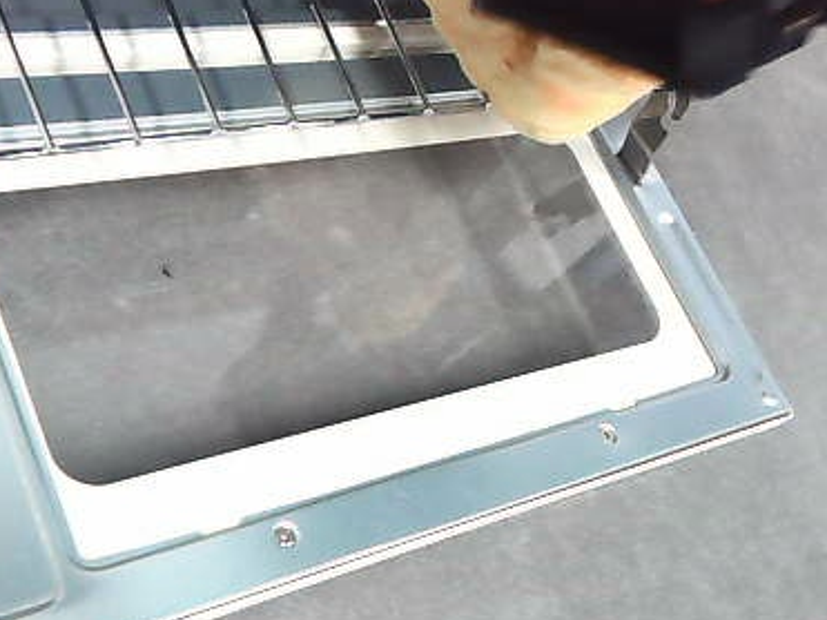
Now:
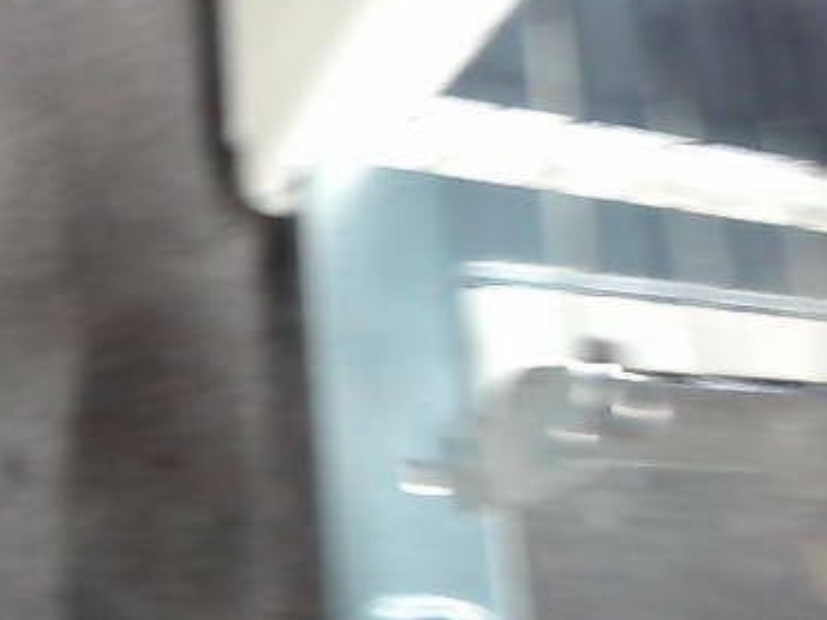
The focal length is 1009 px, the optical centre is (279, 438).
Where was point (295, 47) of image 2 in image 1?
out of view
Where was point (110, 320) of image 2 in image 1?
out of view
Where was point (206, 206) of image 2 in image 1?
out of view
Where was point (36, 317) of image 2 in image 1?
out of view
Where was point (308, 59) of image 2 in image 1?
out of view
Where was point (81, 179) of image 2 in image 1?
out of view
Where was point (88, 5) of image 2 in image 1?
out of view
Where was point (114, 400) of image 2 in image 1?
out of view
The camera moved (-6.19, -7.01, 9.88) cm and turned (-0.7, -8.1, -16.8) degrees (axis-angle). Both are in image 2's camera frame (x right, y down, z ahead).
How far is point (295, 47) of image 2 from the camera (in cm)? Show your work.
Match in image 1: out of view, so can't triangulate
Depth ≈ 16.4 cm
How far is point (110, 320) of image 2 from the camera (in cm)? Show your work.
Match in image 1: out of view, so can't triangulate
Depth ≈ 20.1 cm
